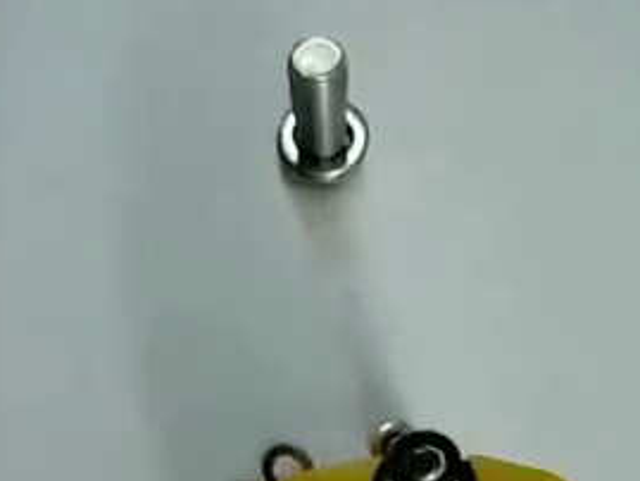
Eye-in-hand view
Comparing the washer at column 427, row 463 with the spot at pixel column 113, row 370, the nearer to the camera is the washer at column 427, row 463.
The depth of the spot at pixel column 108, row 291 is 7.6 in.
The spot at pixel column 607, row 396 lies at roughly 6.7 in from the camera.
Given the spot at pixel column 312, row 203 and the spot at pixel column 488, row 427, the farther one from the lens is the spot at pixel column 312, row 203.
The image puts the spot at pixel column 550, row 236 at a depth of 7.6 in.
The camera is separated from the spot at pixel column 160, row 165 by 8.2 in.
